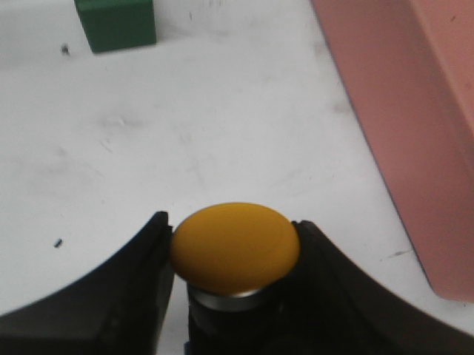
From the image, the width of the button is estimated at 3.8 centimeters.
From the viewpoint of this photo, the button is 10.3 centimeters away.
